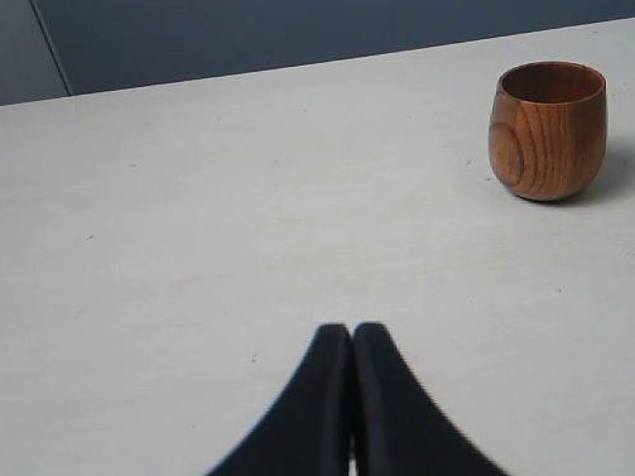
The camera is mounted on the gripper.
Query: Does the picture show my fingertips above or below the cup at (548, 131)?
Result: The fingertips appear below the cup at (548, 131) in the picture.
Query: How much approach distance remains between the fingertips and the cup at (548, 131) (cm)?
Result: About 30.3 centimeters.
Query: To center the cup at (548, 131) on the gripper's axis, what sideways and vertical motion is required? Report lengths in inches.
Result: Move the gripper 5.3 inches right and 1.1 inches down.
